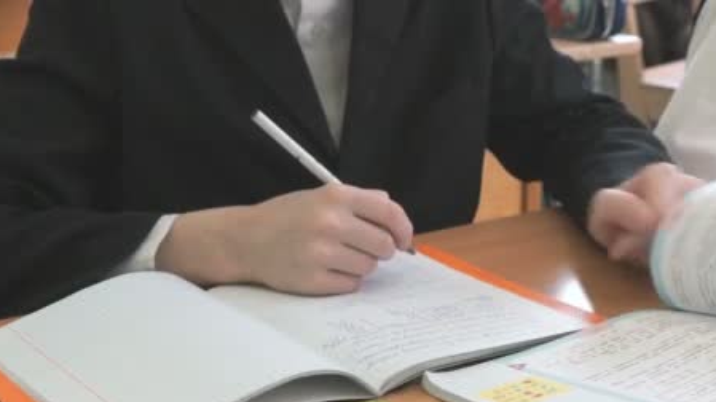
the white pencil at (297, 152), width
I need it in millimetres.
about 7 millimetres
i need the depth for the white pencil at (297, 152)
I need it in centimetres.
about 98.9 centimetres
